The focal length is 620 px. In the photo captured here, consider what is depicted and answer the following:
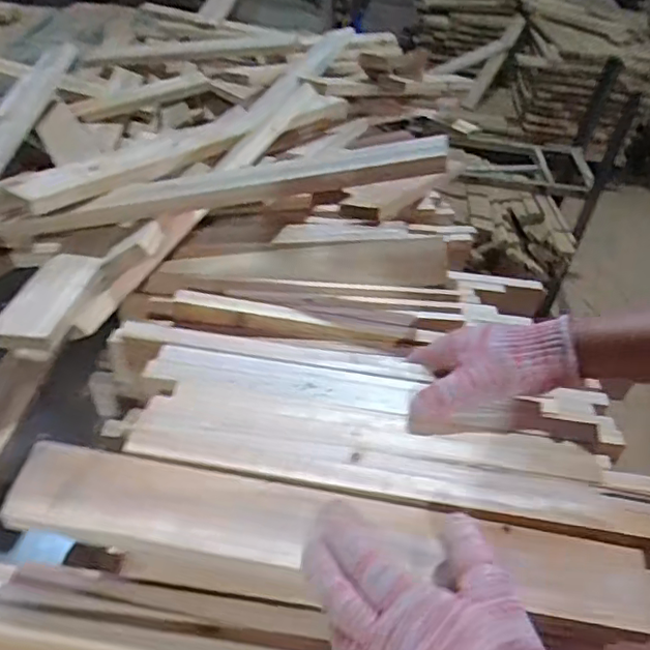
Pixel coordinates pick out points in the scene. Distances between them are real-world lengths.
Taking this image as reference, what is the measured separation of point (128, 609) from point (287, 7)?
86.97 inches

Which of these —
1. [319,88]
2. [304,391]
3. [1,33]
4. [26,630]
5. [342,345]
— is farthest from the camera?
[1,33]

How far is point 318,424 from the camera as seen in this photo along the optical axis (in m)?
0.49

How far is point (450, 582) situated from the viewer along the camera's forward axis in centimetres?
39.3

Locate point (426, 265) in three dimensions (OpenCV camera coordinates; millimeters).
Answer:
(126, -73, 758)

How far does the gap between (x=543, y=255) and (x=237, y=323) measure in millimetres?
1606

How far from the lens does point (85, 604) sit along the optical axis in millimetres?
450

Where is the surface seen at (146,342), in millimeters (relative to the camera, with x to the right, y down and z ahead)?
(-158, 15, 551)

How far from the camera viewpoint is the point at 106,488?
1.443ft

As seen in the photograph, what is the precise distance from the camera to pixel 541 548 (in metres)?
0.43

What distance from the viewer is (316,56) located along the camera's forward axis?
150.0 cm

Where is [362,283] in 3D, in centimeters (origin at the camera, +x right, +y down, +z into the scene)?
(4.6, -5.0, 74.0)

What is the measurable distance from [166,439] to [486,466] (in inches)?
9.71

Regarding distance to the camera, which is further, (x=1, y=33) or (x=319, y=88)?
(x=1, y=33)

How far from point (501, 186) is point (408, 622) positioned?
1.96m

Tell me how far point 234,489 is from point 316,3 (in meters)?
2.24

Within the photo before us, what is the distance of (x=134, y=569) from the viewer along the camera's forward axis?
1.510ft

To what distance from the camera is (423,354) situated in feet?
1.78

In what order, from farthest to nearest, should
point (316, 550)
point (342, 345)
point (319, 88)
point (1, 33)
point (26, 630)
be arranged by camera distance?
point (1, 33)
point (319, 88)
point (342, 345)
point (26, 630)
point (316, 550)

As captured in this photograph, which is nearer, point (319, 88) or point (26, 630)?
point (26, 630)

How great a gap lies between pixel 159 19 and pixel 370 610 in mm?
2017

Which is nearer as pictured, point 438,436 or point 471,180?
point 438,436

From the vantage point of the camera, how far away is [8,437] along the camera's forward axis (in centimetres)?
73.3
